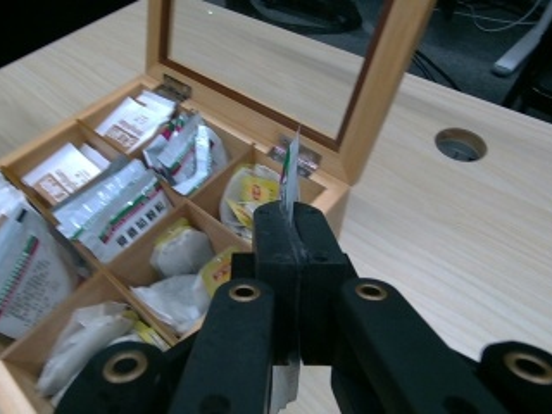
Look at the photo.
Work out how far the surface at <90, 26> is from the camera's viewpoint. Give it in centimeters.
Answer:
56.0 centimeters.
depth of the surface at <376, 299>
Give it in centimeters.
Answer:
7.0 centimeters.
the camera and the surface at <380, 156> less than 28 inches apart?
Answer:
Yes.
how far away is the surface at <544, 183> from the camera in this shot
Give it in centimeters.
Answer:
36.0 centimeters.
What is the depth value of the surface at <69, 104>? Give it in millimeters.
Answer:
442 millimeters.
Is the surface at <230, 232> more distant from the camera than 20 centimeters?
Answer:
Yes.
